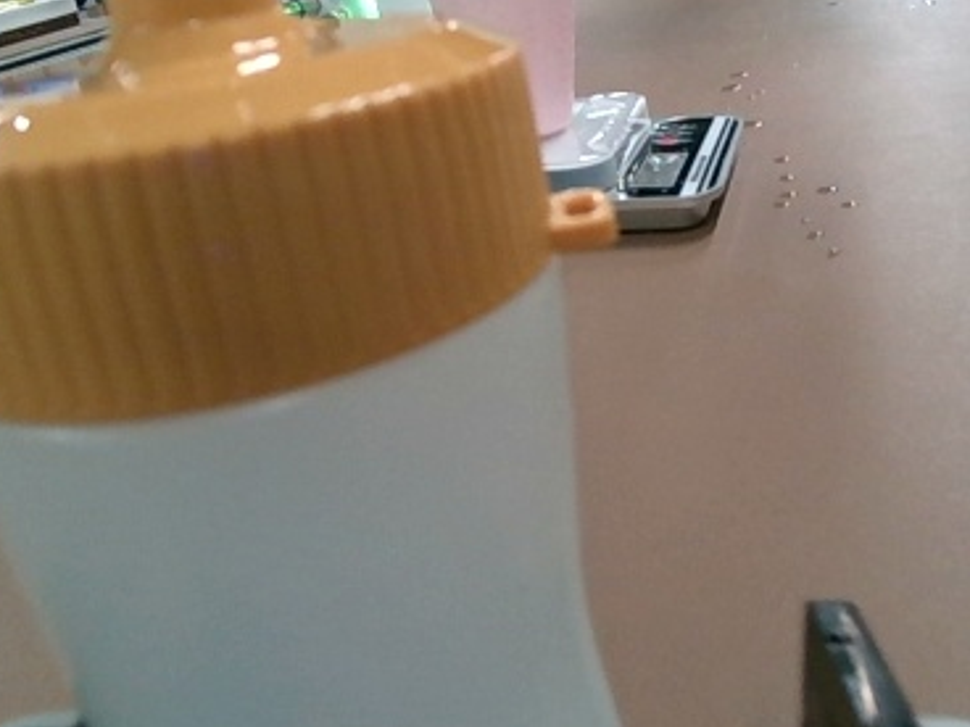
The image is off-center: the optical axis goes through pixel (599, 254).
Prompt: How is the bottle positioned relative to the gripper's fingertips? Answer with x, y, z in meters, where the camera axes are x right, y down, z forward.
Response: (-0.015, -0.056, -0.093)

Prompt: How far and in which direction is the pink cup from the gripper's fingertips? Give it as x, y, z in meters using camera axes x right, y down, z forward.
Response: (-0.028, -0.184, 0.338)

